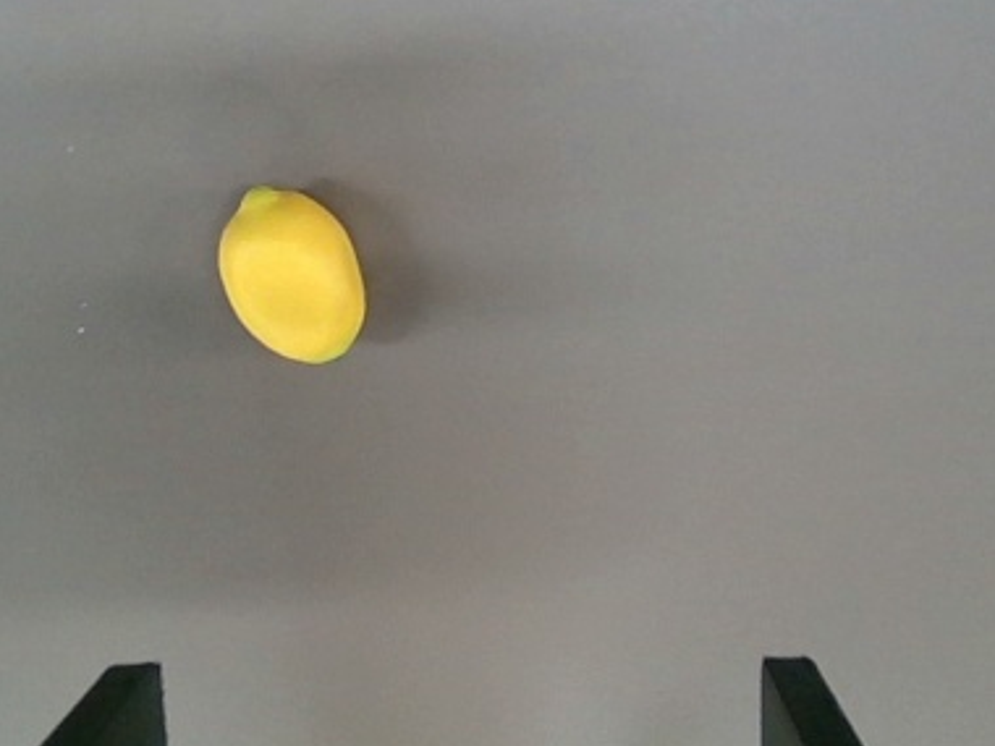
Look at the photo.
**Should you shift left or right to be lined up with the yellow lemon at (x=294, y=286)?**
Left

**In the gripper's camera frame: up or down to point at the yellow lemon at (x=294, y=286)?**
Up

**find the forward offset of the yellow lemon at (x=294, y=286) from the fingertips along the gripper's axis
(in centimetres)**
32.2 cm

